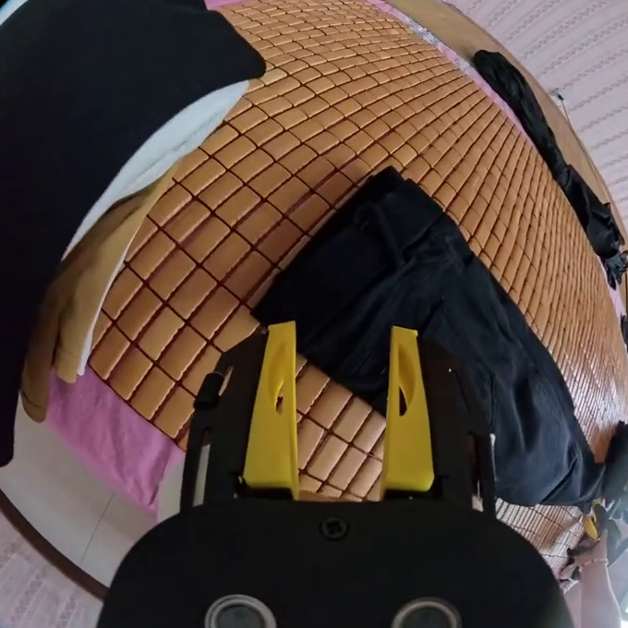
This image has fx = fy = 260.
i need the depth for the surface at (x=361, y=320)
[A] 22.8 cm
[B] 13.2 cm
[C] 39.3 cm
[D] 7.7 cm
A

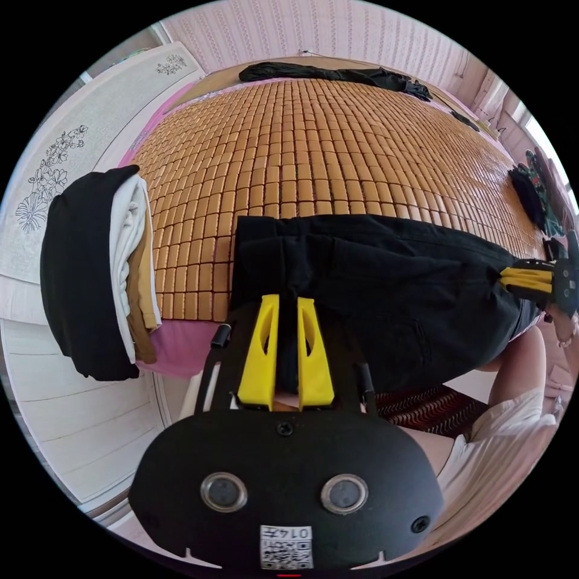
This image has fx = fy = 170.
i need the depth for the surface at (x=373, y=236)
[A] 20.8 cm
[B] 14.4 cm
A

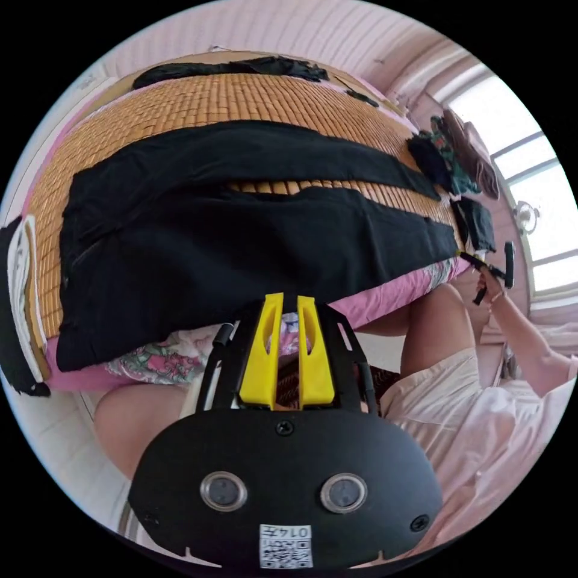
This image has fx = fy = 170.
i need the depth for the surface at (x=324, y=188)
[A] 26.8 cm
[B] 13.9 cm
A

